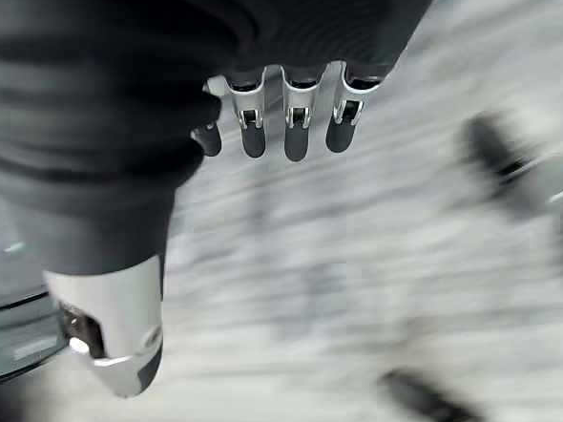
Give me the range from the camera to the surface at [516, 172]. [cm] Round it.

The surface at [516, 172] has a depth from the camera of 50 cm.

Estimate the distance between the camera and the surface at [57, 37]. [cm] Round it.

The distance from the camera to the surface at [57, 37] comes out to 4 cm.

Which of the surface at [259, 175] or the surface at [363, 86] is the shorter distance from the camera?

Between the surface at [259, 175] and the surface at [363, 86], the one closer to the camera is the surface at [363, 86].

